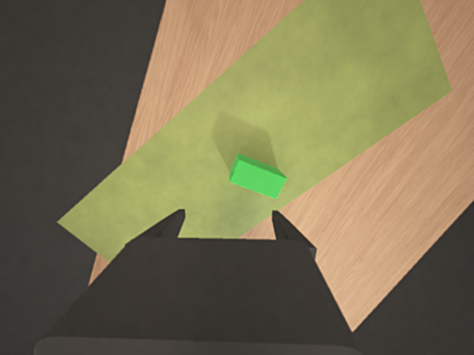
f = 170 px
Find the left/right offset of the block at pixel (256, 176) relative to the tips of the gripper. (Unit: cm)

3.0 centimetres to the right

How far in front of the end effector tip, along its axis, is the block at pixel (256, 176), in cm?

7.2 centimetres

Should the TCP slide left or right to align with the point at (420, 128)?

right

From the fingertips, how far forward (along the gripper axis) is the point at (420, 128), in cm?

13.2 centimetres

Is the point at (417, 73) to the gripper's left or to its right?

right

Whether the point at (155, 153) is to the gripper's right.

nope

